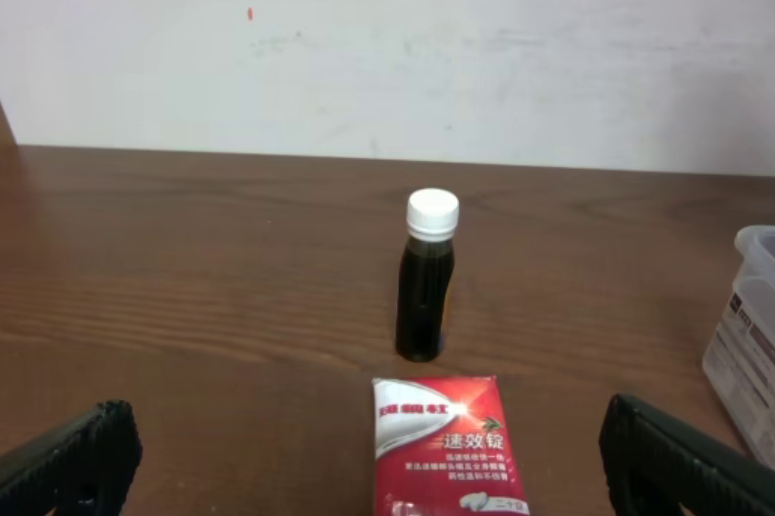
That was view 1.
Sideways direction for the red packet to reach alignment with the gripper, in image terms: left.
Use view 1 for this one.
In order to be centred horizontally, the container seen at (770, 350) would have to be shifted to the left.
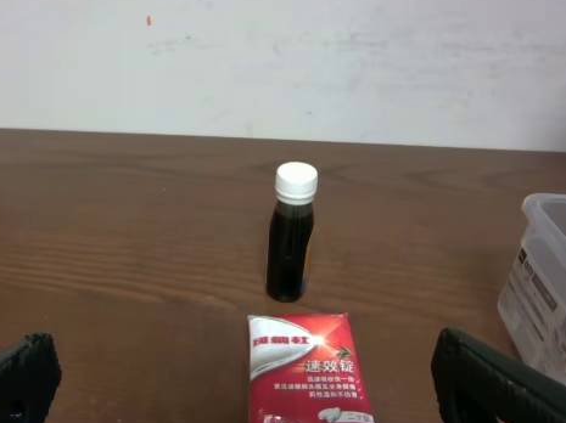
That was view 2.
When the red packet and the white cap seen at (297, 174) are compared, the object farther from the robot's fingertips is the white cap.
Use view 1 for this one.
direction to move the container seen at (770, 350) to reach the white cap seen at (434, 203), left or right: left
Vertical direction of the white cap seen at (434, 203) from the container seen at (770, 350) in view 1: up
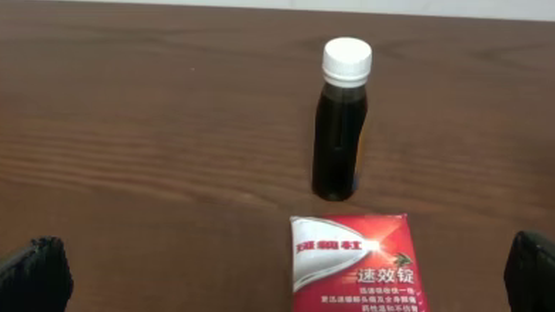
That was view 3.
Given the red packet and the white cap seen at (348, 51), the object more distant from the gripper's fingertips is the white cap.
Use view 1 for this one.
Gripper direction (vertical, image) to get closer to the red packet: down.
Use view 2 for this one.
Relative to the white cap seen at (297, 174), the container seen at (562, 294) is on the right in the image.
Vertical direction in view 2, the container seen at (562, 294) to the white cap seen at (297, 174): up.
